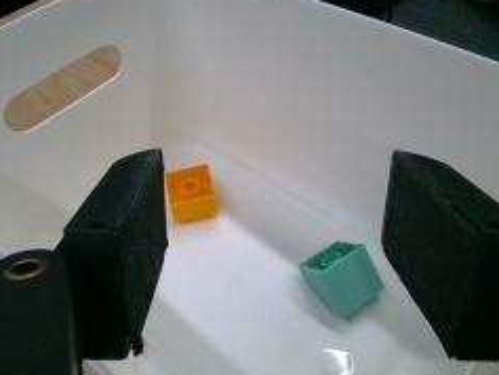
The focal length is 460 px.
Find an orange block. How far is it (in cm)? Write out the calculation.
Position in the image: (190, 192)
Edge pixels: (186, 169), (198, 221)
Apparent size = sqrt((198 - 186)^2 + (221 - 169)^2) = 53 px
True size: about 3.7 cm
Distance = focal length * true size / apparent size = 460 * 3.7 / 53 = 32.1 cm
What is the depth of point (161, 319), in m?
0.276
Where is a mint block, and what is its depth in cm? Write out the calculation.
Position in the image: (342, 277)
Edge pixels: (317, 296), (371, 260)
Apparent size = sqrt((371 - 317)^2 + (296 - 260)^2) = 65 px
True size: about 3.8 cm
Distance = focal length * true size / apparent size = 460 * 3.8 / 65 = 26.9 cm
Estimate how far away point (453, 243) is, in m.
0.078
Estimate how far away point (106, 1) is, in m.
0.271
